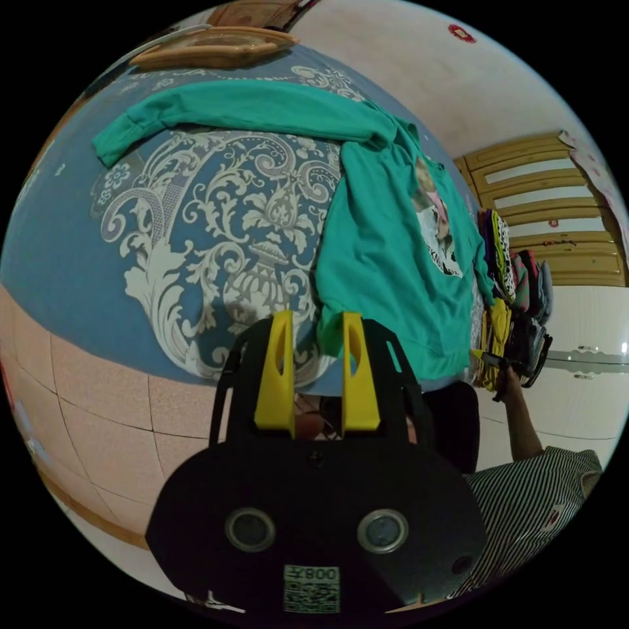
Estimate the camera's range to the spot at pixel column 331, row 230. Reply in plain English.
Measured from the camera, the spot at pixel column 331, row 230 is 26.5 centimeters away.
does the camera sit more than 20 centimeters from the spot at pixel column 354, row 173
Reply YES or NO.
YES
Out of the spot at pixel column 217, row 278 and the spot at pixel column 293, row 232, which is closer in? Reply in plain English.
Measured from the camera, the closer of the spot at pixel column 217, row 278 and the spot at pixel column 293, row 232 is the spot at pixel column 217, row 278.
In this photo, does the spot at pixel column 437, row 314 lie less than 20 centimeters from the point the shot was taken from? Reply YES or NO.
NO
Taking depth into account, what's the distance between the spot at pixel column 331, row 230 and the spot at pixel column 293, row 232? Reply in plain English.
The direct distance between the spot at pixel column 331, row 230 and the spot at pixel column 293, row 232 works out to 6.1 centimeters.
Please tell me the depth of the spot at pixel column 302, row 248 as seen from the camera. Reply in plain English.
The spot at pixel column 302, row 248 sits 25.3 centimeters from the camera.
Tell me the distance between the spot at pixel column 354, row 173 and the spot at pixel column 213, row 200. Reply in plain English.
The spot at pixel column 213, row 200 lies at a distance from the spot at pixel column 354, row 173 of about 25.7 centimeters.
Please give distance of the spot at pixel column 302, row 248 from the spot at pixel column 437, row 314. Reply in plain English.
The direct distance between the spot at pixel column 302, row 248 and the spot at pixel column 437, row 314 works out to 39.5 centimeters.
